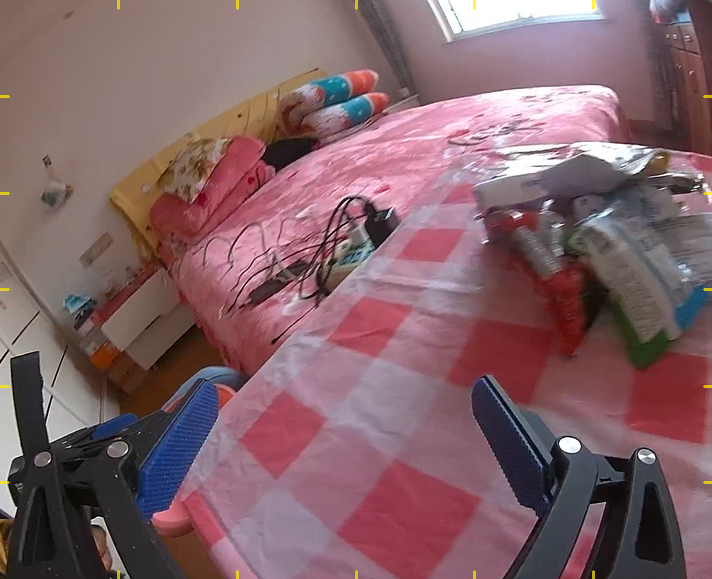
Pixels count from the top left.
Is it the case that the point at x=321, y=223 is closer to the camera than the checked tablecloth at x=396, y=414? no
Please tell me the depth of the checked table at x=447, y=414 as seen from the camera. 165 millimetres
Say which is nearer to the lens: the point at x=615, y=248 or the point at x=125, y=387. the point at x=615, y=248
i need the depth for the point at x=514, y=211 189 millimetres
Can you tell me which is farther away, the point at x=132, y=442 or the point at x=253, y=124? the point at x=253, y=124
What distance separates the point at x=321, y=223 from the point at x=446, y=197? 476 millimetres
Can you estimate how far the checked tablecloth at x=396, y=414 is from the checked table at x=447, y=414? 32 millimetres
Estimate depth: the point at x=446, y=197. 376 millimetres
